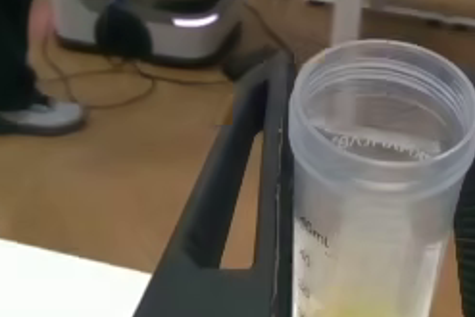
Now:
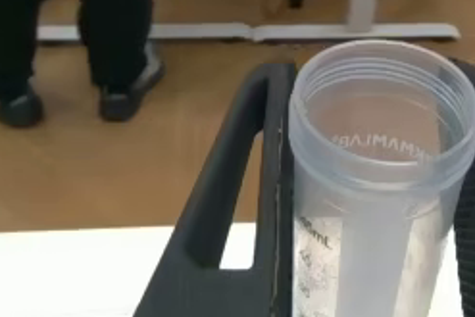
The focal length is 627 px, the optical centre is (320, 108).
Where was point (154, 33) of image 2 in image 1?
hidden
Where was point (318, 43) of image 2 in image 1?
out of view
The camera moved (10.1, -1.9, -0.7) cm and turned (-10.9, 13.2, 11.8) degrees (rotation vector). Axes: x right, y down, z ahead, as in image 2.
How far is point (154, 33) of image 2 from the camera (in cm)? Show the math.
Same point in image 1: hidden, so can't triangulate
Estimated depth ≈ 169.9 cm
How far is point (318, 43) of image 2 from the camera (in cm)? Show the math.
Same point in image 1: out of view, so can't triangulate
Estimated depth ≈ 175.2 cm
